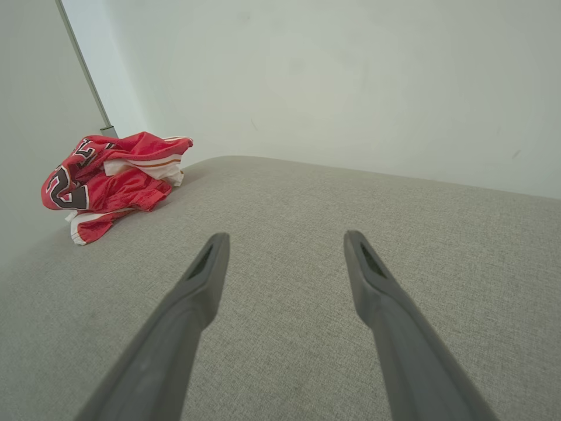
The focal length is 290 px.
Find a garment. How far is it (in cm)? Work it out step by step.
Pixel: (109, 178)
Endpoints: (87, 136), (149, 211)
Span in the image = sqrt((149 - 87)^2 + (211 - 136)^2) = 97 px
Real span: about 14.8 cm
Depth = focal length * real span / span in the image = 290 * 14.8 / 97 = 44.2 cm
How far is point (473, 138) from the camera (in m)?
0.491
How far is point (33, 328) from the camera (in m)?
0.279
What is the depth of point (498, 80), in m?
0.432
